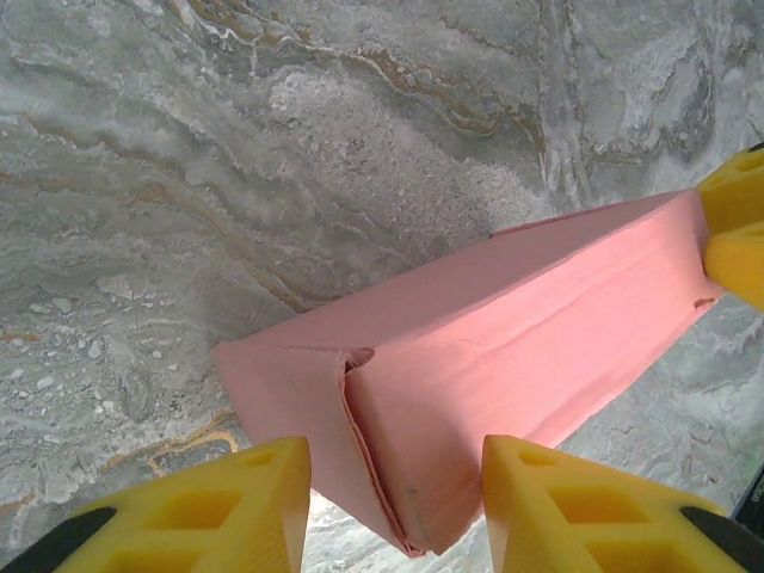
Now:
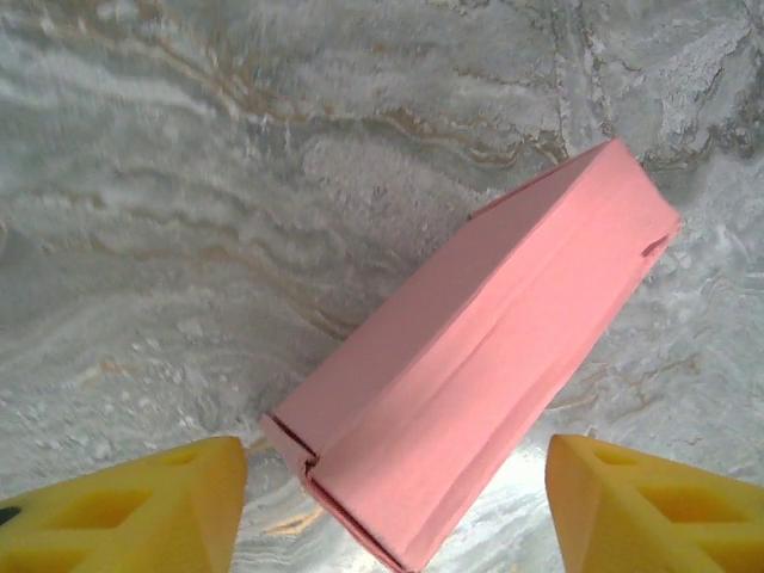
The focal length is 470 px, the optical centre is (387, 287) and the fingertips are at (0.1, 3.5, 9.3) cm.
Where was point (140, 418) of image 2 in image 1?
[37, 403]
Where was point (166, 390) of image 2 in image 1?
[78, 367]
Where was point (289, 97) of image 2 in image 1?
[258, 13]
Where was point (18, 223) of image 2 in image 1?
out of view
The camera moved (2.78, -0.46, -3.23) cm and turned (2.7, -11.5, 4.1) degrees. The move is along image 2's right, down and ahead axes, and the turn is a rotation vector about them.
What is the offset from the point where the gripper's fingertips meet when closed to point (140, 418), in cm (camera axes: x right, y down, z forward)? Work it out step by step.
Same point in image 1: (37, 403)
Lens distortion: small
Corrected for the turn = (37, 403) rotated by (-2.7, 11.5, -4.1) degrees = (171, 431)
Shift in x = 171 − 140 = 31 px
Pixels from centre = 171 − 387 = -216 px
Depth = (focal length × move right − pixels from centre × move ahead) / shift = (470 × 2.78 − (-216) × (-3.23)) / 31 = (1306.6 − 697.68) / 31 = 608.92 / 31 = 19.6 cm
Right of the camera ≈ -10.4 cm
Down from the camera ≈ 5.6 cm
From the fingertips = (right, down, depth) − fingertips = (-10.4, 5.6, 19.6) − (0.1, 3.5, 9.3) = (-10.5, 2.1, 10.3) cm
Between the fingers? no
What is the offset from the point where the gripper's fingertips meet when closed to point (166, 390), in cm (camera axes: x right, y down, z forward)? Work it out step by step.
Same point in image 1: (78, 367)
Lens distortion: small
Corrected for the turn = (78, 367) rotated by (-2.7, 11.5, -4.1) degrees = (203, 398)
Shift in x = 203 − 166 = 37 px
Pixels from centre = 203 − 387 = -184 px
Depth = (focal length × move right − pixels from centre × move ahead) / shift = (470 × 2.78 − (-184) × (-3.23)) / 37 = (1306.6 − 594.32) / 37 = 712.28 / 37 = 19.3 cm
Right of the camera = (x − centre x) × depth / focal length = (166 − 387) × 19.3 / 470 = -9.1 cm
Down from the camera = (y − centre y) × depth / focal length = (390 − 287) × 19.3 / 470 = 4.2 cm
From the fingertips = (right, down, depth) − fingertips = (-9.1, 4.2, 19.3) − (0.1, 3.5, 9.3) = (-9.2, 0.7, 10.0) cm
Between the fingers? no
